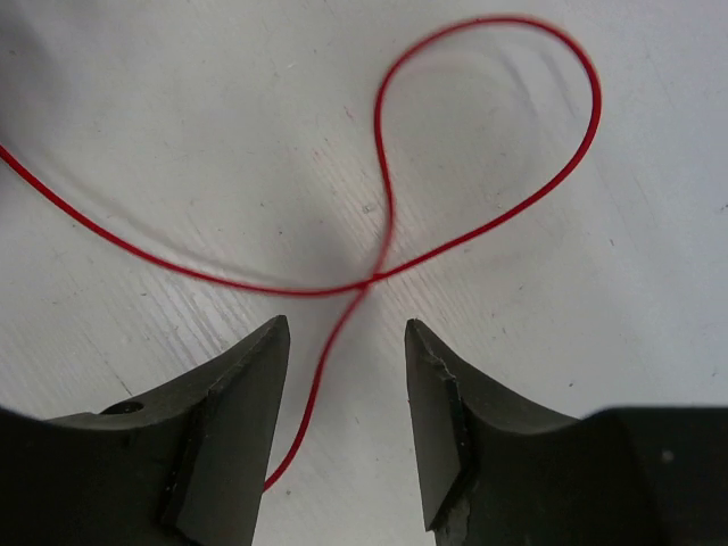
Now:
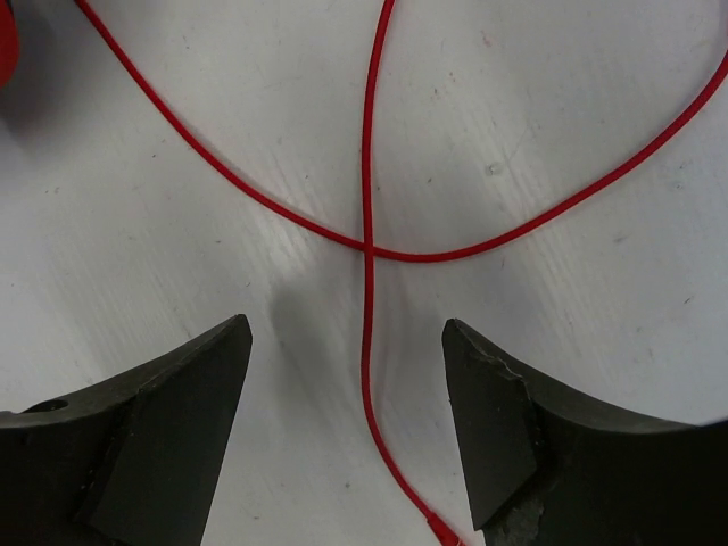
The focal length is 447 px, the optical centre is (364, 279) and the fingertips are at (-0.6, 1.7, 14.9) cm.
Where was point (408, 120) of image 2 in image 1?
[297, 176]
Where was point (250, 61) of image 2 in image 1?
[159, 139]
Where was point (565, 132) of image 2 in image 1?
[417, 176]
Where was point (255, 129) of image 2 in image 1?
[169, 195]
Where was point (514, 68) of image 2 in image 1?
[373, 133]
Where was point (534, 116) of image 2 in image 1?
[392, 166]
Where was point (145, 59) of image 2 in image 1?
[58, 144]
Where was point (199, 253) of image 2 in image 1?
[125, 307]
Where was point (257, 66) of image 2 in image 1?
[165, 143]
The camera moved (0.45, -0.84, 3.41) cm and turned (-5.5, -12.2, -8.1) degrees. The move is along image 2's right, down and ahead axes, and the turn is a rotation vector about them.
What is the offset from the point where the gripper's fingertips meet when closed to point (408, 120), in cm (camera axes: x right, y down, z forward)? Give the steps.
In image 1: (297, 176)
Lens distortion: small
With the camera's turn undone = (297, 176) rotated by (5.5, 12.2, 8.1) degrees = (411, 128)
Shift in y = 128 - 120 = 8 px, too small to triangulate
Depth by eye ≈ 14.7 cm
Right of the camera = (x - centre x) × depth / focal length = (408 - 364) × 14.7 / 447 = 1.4 cm
Down from the camera = (y - centre y) × depth / focal length = (120 - 279) × 14.7 / 447 = -5.2 cm
Offset = (right, down, depth) - fingertips = (1.4, -5.2, 14.7) - (-0.6, 1.7, 14.9) = (2.0, -6.9, -0.2) cm
Would closing now pinch that exact spot? no
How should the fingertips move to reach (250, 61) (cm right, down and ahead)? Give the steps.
In image 1: (159, 139)
Lens distortion: small
With the camera's turn undone = (159, 139) rotated by (5.5, 12.2, 8.1) degrees = (283, 81)
Shift in x = 283 - 250 = 33 px
Pixels from centre = 283 - 364 = -81 px
Depth = (focal length × move right - pixels from centre × move ahead) / shift = (447 × 0.45 - (-81) × 3.41) / 33 = (201.15 - (-276.21)) / 33 = 477.36 / 33 = 14.5 cm
Right of the camera = (x - centre x) × depth / focal length = (250 - 364) × 14.5 / 447 = -3.7 cm
Down from the camera = (y - centre y) × depth / focal length = (61 - 279) × 14.5 / 447 = -7.1 cm
Offset = (right, down, depth) - fingertips = (-3.7, -7.1, 14.5) - (-0.6, 1.7, 14.9) = (-3.1, -8.8, -0.4) cm
Would closing now pinch that exact spot? no
